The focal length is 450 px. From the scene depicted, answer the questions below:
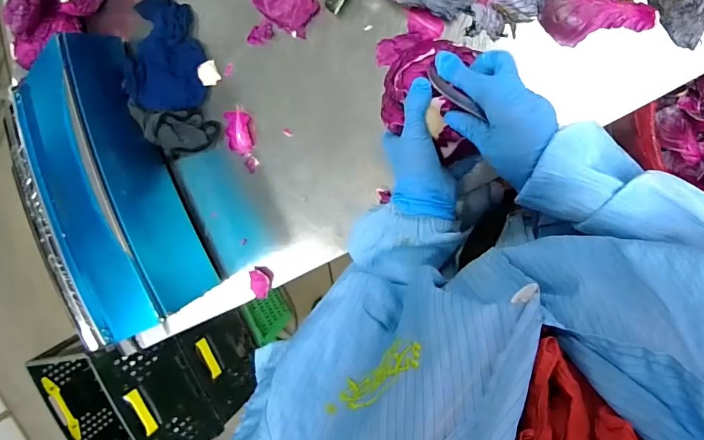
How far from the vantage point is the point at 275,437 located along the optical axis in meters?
0.229

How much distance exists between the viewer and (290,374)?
0.875ft

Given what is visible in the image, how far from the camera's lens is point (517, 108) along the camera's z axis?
1.146 feet

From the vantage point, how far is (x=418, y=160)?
0.402 m

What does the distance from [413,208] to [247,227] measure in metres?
0.377

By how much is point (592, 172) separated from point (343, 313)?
23.5 centimetres

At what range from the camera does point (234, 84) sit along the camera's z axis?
64.0 centimetres

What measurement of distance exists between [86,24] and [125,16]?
5.31 inches

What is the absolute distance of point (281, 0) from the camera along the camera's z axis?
0.559 metres

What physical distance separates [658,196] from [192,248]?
0.646 metres

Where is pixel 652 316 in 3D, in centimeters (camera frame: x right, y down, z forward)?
(15.9, 5.6, 19.9)

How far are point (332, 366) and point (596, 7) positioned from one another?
470 mm

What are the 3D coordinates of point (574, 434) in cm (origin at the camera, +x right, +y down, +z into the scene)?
(9.3, 9.8, 16.3)

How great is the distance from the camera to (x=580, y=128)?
1.208 feet

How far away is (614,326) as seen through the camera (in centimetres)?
20.3

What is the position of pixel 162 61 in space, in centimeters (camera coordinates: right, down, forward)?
(-31.4, -24.2, 64.4)

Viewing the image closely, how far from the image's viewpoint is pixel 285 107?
2.018 feet
